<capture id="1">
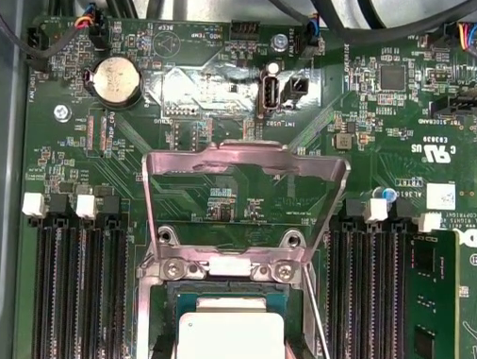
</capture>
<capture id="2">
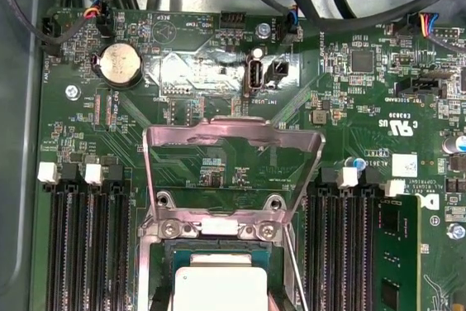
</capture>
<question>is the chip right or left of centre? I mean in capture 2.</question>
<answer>right</answer>
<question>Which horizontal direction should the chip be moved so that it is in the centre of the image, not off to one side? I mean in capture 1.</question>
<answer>left</answer>
